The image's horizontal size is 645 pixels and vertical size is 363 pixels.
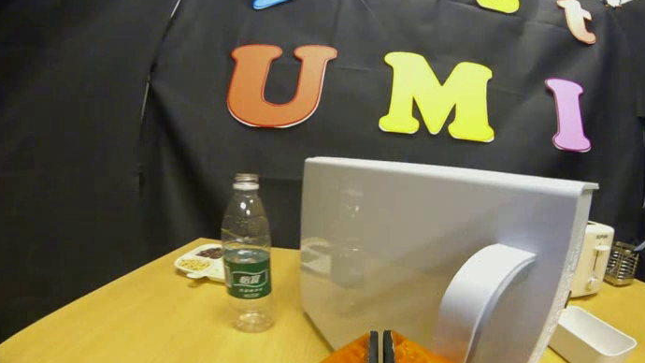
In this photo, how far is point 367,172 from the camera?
8.63 inches

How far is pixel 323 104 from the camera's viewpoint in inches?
31.61

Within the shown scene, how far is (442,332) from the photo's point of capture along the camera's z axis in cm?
10.5

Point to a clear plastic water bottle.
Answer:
(248,255)

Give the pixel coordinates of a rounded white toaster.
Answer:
(592, 256)

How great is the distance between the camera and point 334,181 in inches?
10.81

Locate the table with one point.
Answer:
(150,359)

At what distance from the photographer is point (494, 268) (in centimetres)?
9.9

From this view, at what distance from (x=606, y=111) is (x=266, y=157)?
1137 mm

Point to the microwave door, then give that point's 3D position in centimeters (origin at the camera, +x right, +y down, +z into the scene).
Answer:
(440,255), at (6.1, 4.5, 14.4)

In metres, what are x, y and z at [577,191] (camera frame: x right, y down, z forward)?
(0.095, 0.002, 0.082)

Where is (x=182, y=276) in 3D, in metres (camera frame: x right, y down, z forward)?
(-0.263, 0.183, 0.477)

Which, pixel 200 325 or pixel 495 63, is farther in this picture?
pixel 495 63

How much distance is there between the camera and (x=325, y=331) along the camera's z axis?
293 mm

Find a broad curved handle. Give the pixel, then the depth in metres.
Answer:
(476, 302), 0.094 metres

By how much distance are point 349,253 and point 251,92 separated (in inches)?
27.45

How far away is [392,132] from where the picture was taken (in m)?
0.794

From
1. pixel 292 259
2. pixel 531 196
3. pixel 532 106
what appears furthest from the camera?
pixel 532 106

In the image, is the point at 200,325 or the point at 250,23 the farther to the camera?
the point at 250,23

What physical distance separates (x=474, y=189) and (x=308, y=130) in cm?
69.9

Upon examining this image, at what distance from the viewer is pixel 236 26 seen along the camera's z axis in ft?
2.620

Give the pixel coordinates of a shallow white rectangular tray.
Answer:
[592, 341]

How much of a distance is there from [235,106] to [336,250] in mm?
670
